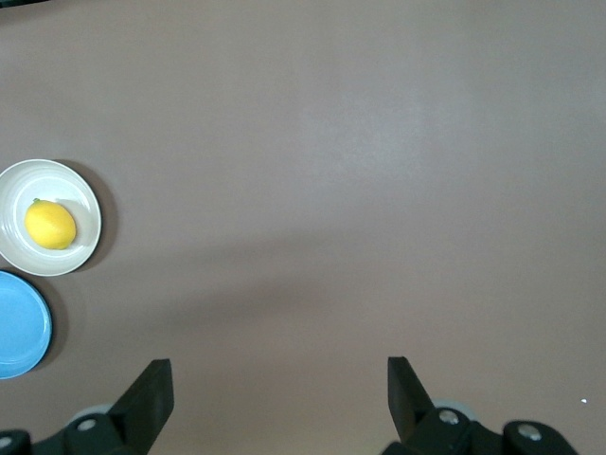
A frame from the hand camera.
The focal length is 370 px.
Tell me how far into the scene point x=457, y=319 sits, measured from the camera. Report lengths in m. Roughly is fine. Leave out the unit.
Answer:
0.63
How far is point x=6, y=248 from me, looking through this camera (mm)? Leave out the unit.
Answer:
629
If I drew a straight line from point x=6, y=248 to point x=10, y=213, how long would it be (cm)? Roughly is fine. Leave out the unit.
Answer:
6
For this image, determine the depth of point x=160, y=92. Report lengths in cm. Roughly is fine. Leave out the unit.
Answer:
61
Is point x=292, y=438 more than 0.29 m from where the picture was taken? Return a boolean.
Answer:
true
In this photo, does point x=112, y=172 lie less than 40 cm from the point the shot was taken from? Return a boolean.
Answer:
false
